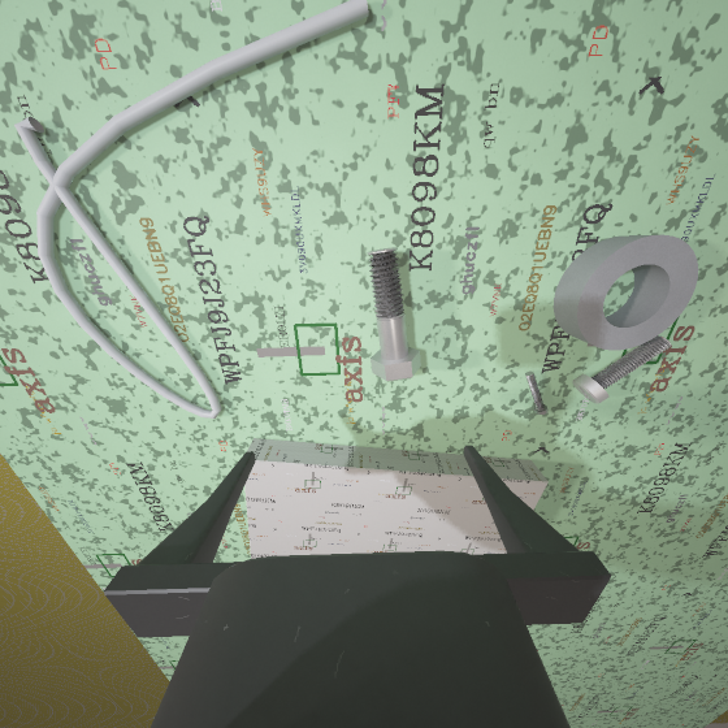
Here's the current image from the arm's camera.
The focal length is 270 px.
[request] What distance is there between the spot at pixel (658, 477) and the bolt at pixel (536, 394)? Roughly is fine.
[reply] 15 cm
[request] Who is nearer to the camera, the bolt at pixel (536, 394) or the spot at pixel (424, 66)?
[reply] the spot at pixel (424, 66)
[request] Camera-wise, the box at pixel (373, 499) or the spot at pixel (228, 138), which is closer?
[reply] the spot at pixel (228, 138)
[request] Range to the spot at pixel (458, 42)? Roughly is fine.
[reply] 11 cm
